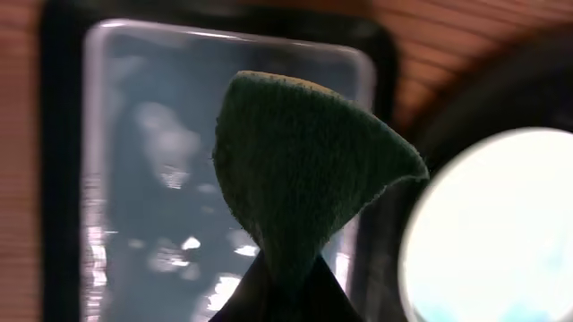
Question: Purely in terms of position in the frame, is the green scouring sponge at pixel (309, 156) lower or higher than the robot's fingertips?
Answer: higher

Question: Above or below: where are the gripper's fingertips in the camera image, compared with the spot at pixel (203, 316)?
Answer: above

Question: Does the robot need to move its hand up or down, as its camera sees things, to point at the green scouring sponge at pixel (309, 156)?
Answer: up

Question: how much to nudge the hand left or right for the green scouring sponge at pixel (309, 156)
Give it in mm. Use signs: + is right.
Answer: 7

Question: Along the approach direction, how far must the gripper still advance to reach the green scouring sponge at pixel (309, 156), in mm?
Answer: 8

